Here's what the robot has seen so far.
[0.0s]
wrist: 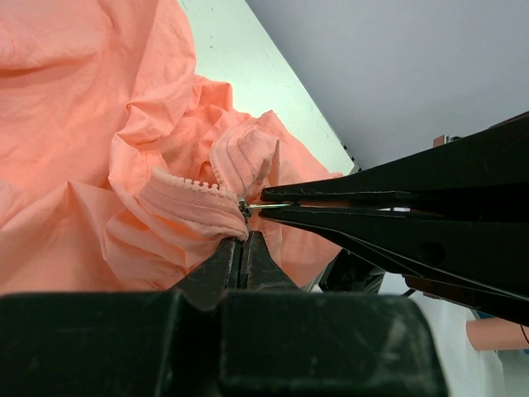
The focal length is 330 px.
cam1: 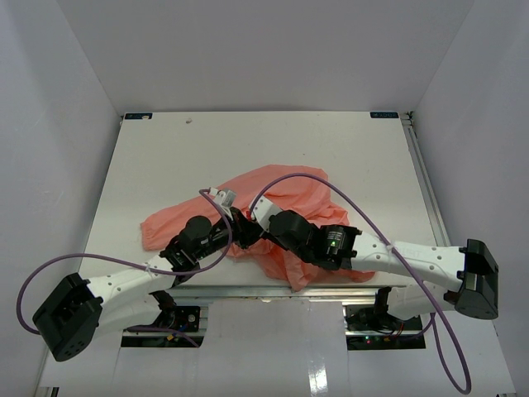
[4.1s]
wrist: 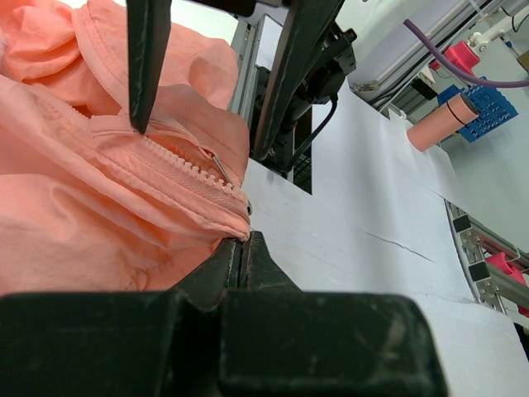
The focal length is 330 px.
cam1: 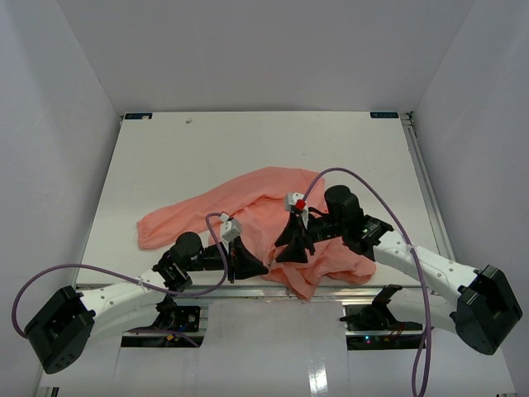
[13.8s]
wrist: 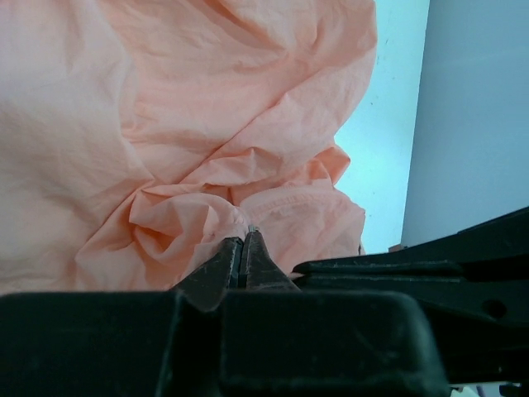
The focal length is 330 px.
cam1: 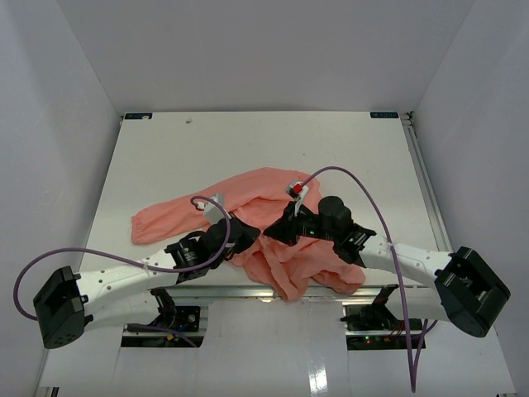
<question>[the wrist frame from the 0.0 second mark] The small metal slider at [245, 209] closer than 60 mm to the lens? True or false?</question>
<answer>false</answer>
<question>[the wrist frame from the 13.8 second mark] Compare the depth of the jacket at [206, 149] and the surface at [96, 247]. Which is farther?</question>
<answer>jacket at [206, 149]</answer>
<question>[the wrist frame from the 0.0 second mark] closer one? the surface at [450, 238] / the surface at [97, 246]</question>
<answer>surface at [450, 238]</answer>
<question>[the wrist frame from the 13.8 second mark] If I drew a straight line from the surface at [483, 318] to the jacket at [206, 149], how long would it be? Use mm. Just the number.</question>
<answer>194</answer>
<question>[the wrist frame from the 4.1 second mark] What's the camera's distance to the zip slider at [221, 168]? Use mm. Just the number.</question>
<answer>142</answer>
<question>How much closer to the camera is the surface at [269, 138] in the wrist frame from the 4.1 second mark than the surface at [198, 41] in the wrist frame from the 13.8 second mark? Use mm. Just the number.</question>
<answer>100</answer>
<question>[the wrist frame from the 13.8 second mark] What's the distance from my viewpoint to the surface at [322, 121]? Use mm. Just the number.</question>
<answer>281</answer>
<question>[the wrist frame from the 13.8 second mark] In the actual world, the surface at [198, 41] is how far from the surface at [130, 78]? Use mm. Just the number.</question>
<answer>73</answer>
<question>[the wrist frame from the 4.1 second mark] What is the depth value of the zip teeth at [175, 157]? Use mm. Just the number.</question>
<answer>126</answer>
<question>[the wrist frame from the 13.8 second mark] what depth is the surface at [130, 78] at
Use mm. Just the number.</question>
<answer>185</answer>
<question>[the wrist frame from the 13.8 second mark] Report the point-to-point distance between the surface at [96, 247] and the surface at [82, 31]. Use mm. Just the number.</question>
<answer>121</answer>
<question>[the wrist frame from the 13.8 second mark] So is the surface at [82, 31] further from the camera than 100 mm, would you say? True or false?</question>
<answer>true</answer>
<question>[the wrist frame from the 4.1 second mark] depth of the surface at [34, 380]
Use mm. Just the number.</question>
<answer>29</answer>
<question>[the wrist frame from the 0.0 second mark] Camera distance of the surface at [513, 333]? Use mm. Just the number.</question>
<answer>663</answer>
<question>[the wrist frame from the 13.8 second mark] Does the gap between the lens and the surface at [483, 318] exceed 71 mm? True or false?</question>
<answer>true</answer>
